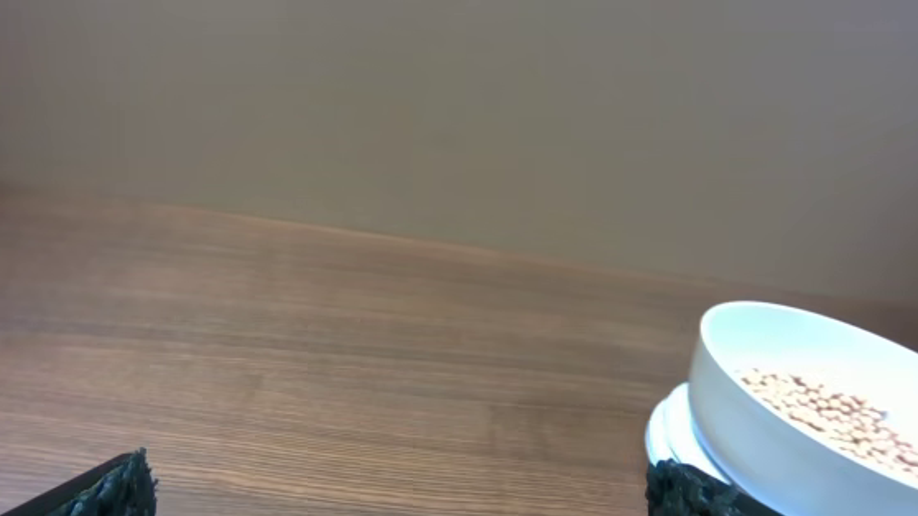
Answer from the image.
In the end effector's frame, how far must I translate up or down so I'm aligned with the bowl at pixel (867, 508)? 116 mm down
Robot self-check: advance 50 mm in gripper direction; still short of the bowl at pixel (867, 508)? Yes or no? yes
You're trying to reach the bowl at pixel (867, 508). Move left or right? right
